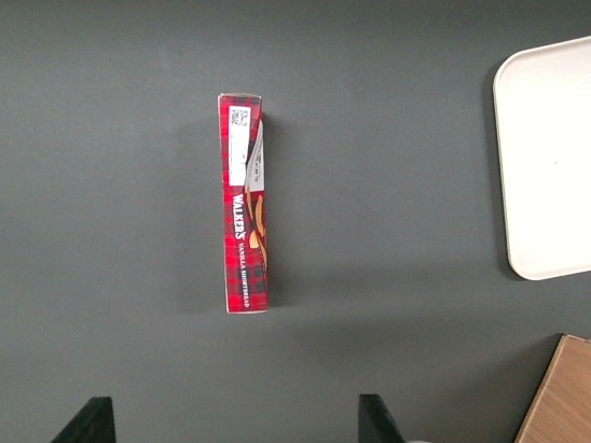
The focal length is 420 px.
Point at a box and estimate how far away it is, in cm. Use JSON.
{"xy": [237, 108], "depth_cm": 38.7}
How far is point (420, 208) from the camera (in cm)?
50.5
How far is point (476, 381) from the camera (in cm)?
55.0
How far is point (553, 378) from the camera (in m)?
0.53
